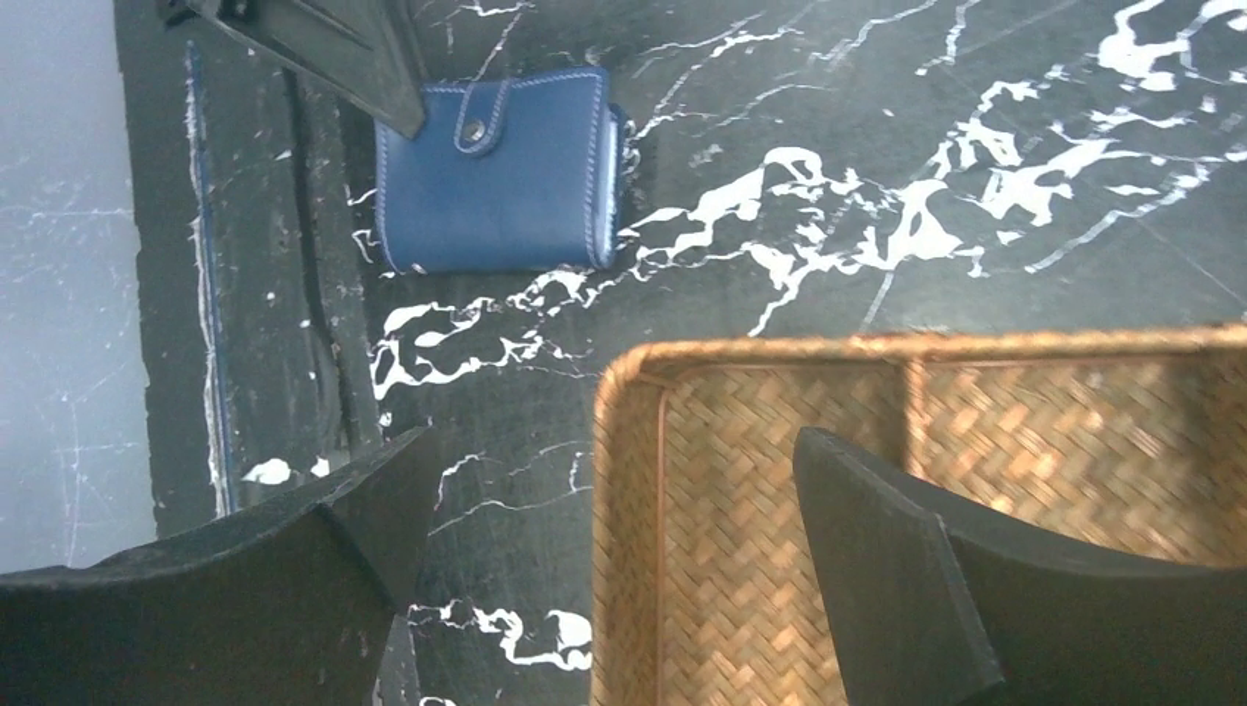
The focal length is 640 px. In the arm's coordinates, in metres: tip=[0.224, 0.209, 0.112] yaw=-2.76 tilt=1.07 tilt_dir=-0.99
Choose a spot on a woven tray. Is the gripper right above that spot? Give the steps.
Woven tray: at (1075, 427)
Going straight down, the gripper lands at: (687, 443)
Offset right in the image ≈ 0.124 m
Offset up in the image ≈ 0.003 m
Image right, in the arm's axes = (cos(yaw), sin(yaw)) = (cos(-2.76), sin(-2.76)) = (-0.928, -0.372)
Image up, in the arm's axes = (-sin(yaw), cos(yaw)) = (0.372, -0.928)
Move = offset right · image right + offset up · image up = 0.124 · (-0.928, -0.372) + 0.003 · (0.372, -0.928) = (-0.114, -0.049) m
New position = tip + move = (0.224, 0.209) + (-0.114, -0.049) = (0.110, 0.160) m
Distance to move = √((-0.114)² + (-0.049)²) = 0.124 m
Lined up (within 0.02 m)? 0.124 ≥ 0.02, so no
